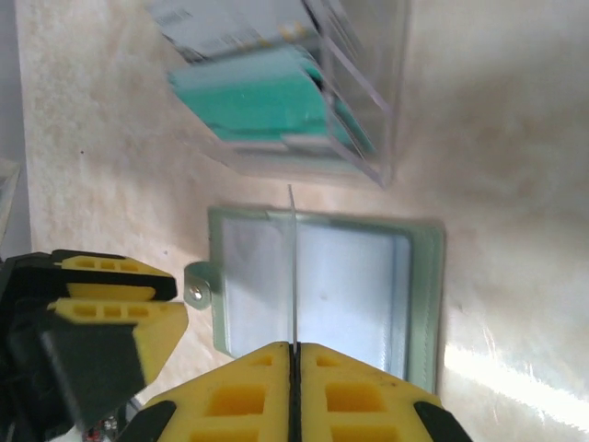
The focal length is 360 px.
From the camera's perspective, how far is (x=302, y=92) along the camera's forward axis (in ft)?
0.43

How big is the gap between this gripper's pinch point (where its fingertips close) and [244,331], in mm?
148

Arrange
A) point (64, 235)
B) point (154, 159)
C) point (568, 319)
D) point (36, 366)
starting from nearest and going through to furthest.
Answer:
point (568, 319)
point (36, 366)
point (154, 159)
point (64, 235)

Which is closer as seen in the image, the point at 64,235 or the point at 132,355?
the point at 132,355

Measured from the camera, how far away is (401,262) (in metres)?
0.16

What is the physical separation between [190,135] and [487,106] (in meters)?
0.20

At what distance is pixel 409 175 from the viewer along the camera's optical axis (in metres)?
0.16

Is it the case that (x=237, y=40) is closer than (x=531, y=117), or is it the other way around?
(x=531, y=117)

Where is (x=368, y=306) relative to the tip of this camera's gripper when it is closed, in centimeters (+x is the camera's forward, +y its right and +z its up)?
(7.5, 3.4, -0.3)

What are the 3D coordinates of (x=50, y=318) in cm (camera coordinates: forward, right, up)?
(15.3, -10.4, -4.0)

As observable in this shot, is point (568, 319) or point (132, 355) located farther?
point (132, 355)

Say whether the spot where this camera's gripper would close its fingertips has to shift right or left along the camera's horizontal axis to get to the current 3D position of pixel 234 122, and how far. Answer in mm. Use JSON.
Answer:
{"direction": "left", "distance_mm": 30}

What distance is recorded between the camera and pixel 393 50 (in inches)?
6.15

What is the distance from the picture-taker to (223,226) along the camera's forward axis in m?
0.24

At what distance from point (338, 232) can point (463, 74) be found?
8.6 cm

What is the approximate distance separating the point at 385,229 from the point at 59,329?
0.14 metres

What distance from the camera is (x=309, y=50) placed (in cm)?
12.5

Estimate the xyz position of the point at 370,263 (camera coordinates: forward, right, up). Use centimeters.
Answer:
(16.6, 3.5, -1.8)

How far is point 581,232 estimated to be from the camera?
12.0 cm

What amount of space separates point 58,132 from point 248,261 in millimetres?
384

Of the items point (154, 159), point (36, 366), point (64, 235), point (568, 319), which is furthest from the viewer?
point (64, 235)

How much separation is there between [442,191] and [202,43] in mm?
127

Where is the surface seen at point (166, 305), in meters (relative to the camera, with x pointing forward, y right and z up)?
(0.191, -0.068, -0.043)

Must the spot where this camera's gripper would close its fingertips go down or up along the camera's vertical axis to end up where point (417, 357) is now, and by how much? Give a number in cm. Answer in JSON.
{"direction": "down", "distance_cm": 2.3}

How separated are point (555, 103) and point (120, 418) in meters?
0.47

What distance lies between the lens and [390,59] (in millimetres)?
157

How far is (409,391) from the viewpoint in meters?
0.07
